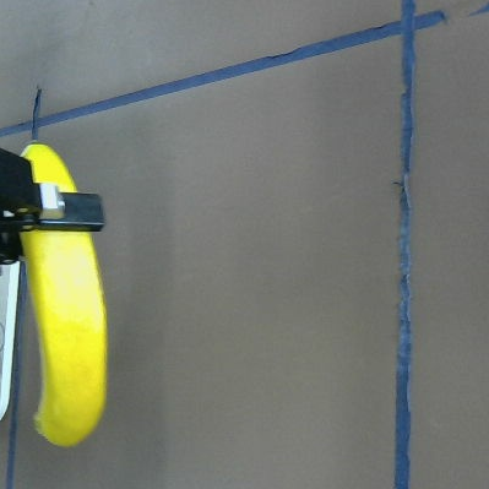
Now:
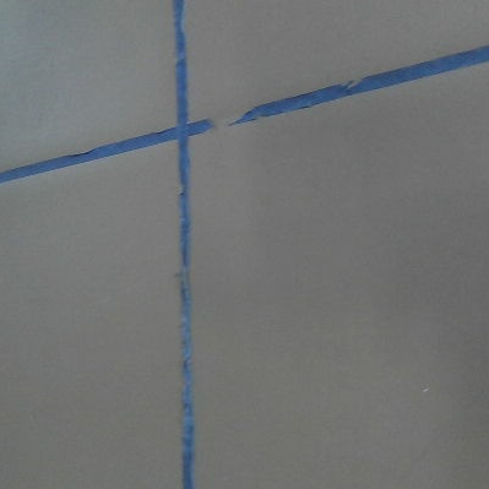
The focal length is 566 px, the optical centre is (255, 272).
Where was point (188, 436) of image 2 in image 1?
[403, 355]
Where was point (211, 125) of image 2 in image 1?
[445, 16]
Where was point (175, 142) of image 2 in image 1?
[399, 37]
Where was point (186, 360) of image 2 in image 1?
[404, 274]
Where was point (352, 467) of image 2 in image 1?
out of view
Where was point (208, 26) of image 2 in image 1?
out of view
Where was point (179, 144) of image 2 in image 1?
[403, 39]
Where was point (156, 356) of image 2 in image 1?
[367, 268]
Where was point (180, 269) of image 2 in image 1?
[400, 176]
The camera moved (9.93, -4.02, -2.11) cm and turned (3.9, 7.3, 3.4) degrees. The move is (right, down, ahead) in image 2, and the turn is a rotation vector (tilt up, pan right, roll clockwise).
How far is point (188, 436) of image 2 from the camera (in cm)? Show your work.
In image 1: (403, 355)
Lens distortion: small
Corrected for the turn = (403, 355) rotated by (-3.9, -7.3, -3.4) degrees = (335, 385)
Disparity in x = 335 − 188 = 147 px
Pixels from centre = 335 − 255 = 80 px
Depth = (focal length × move right − pixels from centre × move ahead) / disparity = (566 × 9.93 − 80 × (-2.11)) / 147 = (5620.38 − (-168.8)) / 147 = 5789.18 / 147 = 39.4 cm
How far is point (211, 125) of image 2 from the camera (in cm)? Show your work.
In image 1: (445, 16)
Lens distortion: small
Corrected for the turn = (445, 16) rotated by (-3.9, -7.3, -3.4) degrees = (350, 60)
Disparity in x = 350 − 211 = 139 px
Pixels from centre = 350 − 255 = 95 px
Depth = (focal length × move right − pixels from centre × move ahead) / disparity = (566 × 9.93 − 95 × (-2.11)) / 139 = (5620.38 − (-200.45)) / 139 = 5820.83 / 139 = 41.9 cm
